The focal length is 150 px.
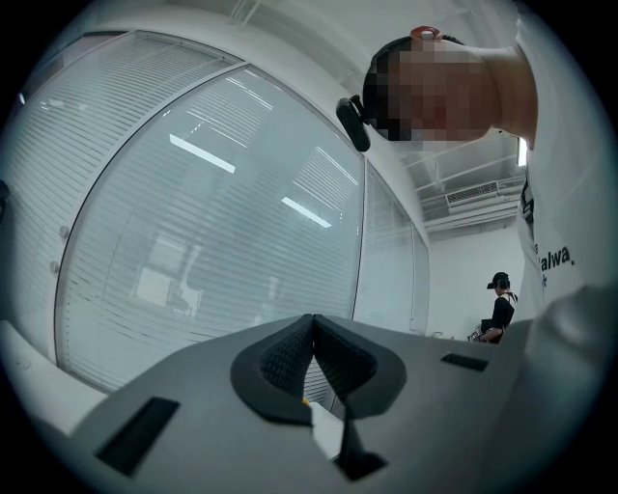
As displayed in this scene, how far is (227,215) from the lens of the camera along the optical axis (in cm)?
38.8

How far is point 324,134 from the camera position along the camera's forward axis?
0.749 m

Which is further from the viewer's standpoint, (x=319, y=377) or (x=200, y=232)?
(x=319, y=377)

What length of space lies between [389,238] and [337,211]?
59.4 cm

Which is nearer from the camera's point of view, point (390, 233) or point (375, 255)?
point (375, 255)

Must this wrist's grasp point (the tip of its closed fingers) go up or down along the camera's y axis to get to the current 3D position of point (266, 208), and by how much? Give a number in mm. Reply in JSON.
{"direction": "up", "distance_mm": 173}

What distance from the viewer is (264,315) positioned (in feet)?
1.359

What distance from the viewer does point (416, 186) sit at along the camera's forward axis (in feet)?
6.929

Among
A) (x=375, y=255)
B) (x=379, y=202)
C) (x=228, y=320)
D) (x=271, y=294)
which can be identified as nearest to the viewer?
(x=228, y=320)

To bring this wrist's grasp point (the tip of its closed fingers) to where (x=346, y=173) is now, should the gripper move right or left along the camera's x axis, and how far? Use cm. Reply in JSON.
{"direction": "right", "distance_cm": 20.7}

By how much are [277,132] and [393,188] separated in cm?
124.0

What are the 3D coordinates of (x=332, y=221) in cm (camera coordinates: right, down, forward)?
(10.5, -10.8, 66.3)

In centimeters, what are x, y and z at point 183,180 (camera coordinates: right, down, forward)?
(-35.2, -17.9, 31.3)

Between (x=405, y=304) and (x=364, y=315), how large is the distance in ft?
2.304

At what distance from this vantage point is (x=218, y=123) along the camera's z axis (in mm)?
379

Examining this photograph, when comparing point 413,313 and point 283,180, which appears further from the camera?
point 413,313

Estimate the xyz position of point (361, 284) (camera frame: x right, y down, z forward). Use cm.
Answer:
(27.0, 20.7, 72.4)

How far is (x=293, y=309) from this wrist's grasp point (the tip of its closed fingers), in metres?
0.413

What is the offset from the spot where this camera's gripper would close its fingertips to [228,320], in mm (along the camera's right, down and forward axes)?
(-235, 159, 239)

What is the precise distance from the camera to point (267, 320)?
0.420 meters

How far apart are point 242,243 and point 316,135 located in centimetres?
70.5

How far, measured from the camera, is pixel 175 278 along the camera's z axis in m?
0.282

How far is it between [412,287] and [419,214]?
1.316m

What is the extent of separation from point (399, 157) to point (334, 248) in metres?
2.173

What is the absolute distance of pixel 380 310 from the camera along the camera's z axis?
82.4cm

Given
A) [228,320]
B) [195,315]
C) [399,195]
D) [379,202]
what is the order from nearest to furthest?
1. [195,315]
2. [228,320]
3. [379,202]
4. [399,195]

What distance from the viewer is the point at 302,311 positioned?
0.502m
